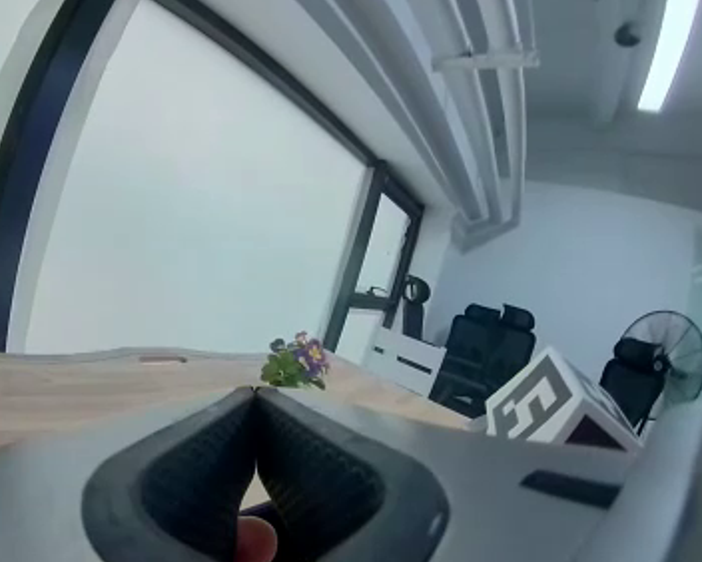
Operator: How far away from the viewer does the point at column 294, row 216 sit? (Unit: centimeters)
Robot: 138.4
Operator: hey which is further back, the point at column 34, row 38 or the point at column 334, row 134
Robot: point at column 334, row 134
Operator: The point at column 58, row 94 is it farther from camera than the point at column 196, row 431? Yes or no?
Robot: Yes
Operator: Out of the point at column 34, row 409 and the point at column 176, row 489, which is closer in?
Robot: point at column 176, row 489
Operator: Between the point at column 34, row 409 and the point at column 58, row 94, how far is it? (Unit: centimeters)
Robot: 69.0
Operator: Next, the distance between the point at column 176, row 489 and the point at column 334, row 134. (Unit: centimeters)
Robot: 158.9
